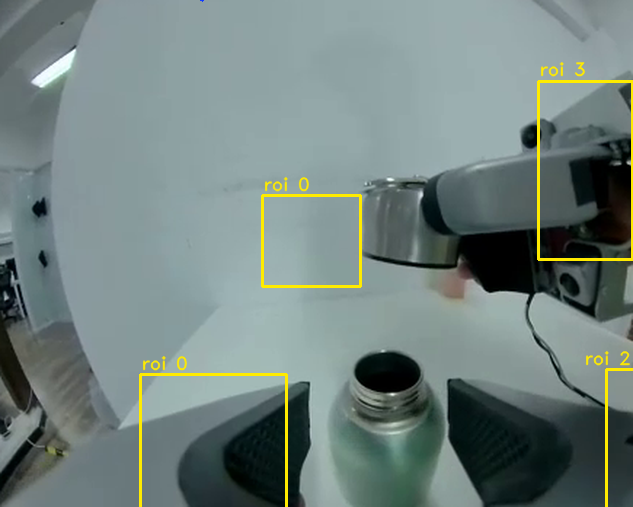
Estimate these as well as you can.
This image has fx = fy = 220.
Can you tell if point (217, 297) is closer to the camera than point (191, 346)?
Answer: no
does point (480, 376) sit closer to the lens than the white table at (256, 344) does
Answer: yes
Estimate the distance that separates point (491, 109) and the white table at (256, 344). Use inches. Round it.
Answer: 34
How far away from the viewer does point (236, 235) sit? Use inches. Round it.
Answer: 21
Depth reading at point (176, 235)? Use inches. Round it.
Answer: 21
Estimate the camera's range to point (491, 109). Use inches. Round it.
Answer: 19
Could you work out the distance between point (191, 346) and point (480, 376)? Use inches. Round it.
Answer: 19
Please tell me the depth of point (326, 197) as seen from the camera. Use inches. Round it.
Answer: 20
